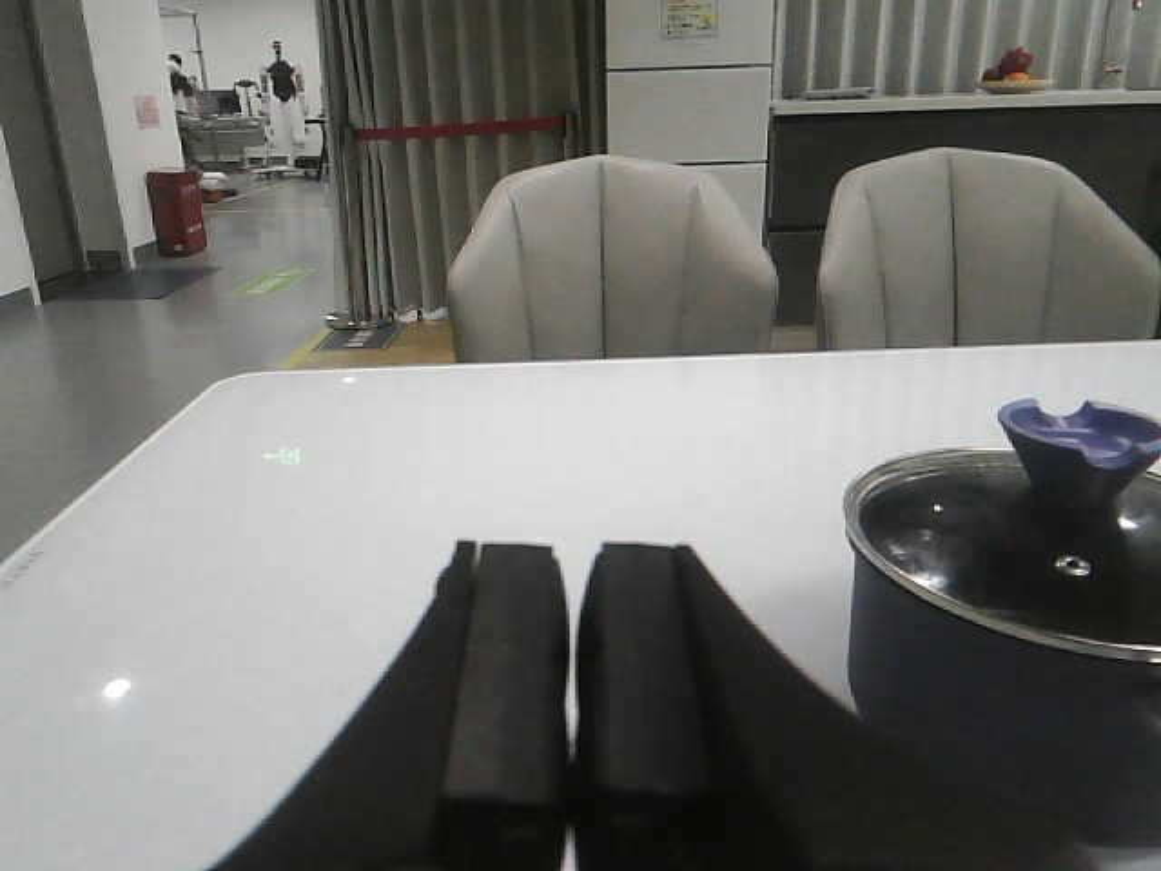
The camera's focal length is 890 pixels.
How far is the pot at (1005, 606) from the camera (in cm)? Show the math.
Physical size ≈ 14.3 cm
Opposite edges: (1003, 409), (1003, 793)
Size in the image = 793 − 409 = 384 px
Distance = focal length × physical size / size in the image = 890 × 14.3 / 384 = 33.1 cm
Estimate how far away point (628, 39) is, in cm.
282.9
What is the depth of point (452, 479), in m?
0.648
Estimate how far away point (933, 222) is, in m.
1.323
